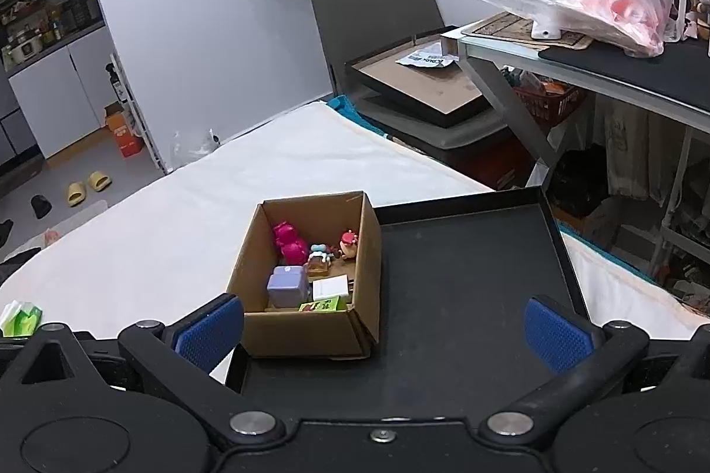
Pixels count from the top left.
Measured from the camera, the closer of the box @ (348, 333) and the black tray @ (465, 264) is the box.
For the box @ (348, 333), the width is 17.2 cm.
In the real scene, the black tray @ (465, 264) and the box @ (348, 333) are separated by 19.3 cm, point to point.
